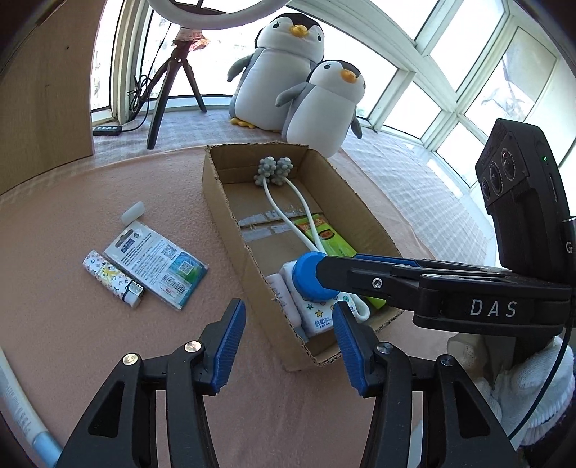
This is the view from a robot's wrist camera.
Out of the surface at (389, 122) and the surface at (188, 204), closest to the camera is the surface at (188, 204).
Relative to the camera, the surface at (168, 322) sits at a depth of 17.3 cm.
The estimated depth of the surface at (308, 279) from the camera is 19.4 cm.
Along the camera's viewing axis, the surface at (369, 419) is 17.3 cm out.
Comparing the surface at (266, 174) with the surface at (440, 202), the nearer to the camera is the surface at (266, 174).
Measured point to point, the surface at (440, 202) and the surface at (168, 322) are 81.5 cm apart.
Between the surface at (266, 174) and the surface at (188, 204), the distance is 11.0 cm.
